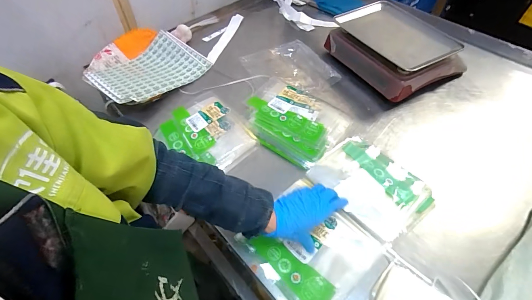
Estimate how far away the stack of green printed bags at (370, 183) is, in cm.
63.7
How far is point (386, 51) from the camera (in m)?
0.87
